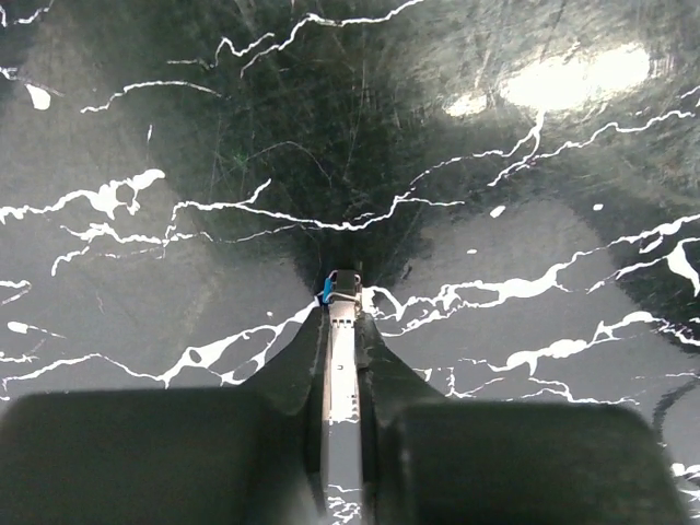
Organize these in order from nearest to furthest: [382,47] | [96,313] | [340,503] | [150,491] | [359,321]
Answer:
[150,491], [382,47], [359,321], [96,313], [340,503]

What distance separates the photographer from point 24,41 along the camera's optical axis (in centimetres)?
10.7

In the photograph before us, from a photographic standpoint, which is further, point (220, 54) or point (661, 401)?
point (661, 401)

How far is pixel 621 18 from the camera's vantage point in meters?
0.102

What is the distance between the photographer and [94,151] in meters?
0.122

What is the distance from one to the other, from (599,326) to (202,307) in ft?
0.466

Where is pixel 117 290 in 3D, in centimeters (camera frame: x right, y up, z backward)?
(-8.2, -0.8, -14.8)

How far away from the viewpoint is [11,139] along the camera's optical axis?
0.121m

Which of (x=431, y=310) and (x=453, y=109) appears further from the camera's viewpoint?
(x=431, y=310)

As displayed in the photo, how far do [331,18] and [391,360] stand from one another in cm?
8.3

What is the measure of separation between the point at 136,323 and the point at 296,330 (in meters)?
0.059

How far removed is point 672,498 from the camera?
29 millimetres

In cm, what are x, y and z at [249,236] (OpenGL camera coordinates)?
(-3.2, 0.9, -13.6)

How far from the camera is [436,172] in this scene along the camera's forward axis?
12.3cm

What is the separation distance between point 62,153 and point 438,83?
108 mm

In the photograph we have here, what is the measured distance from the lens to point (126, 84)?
11.2 centimetres

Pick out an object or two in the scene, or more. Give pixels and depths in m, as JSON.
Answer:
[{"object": "plug", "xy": [341, 323], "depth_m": 0.134}]

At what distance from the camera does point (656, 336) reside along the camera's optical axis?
0.503ft
